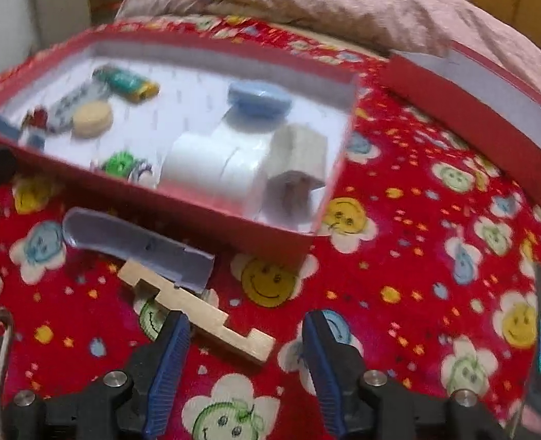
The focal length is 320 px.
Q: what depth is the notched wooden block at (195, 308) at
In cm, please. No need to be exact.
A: 13
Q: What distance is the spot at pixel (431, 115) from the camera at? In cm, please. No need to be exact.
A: 32
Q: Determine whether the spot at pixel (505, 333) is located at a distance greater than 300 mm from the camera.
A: nope
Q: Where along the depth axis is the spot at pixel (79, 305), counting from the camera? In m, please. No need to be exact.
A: 0.13
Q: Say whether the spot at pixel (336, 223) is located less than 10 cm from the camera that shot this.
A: nope
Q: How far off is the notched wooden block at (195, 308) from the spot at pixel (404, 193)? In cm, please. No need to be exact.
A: 15
